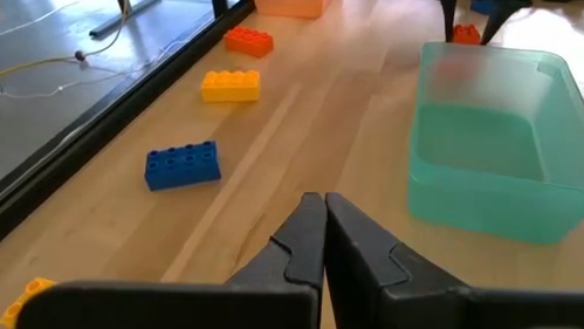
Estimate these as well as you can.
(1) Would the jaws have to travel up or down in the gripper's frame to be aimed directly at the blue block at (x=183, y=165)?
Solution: Down
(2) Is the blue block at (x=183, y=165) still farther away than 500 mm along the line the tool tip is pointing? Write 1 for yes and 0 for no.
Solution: 0
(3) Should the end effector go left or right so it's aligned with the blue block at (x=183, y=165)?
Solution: Left
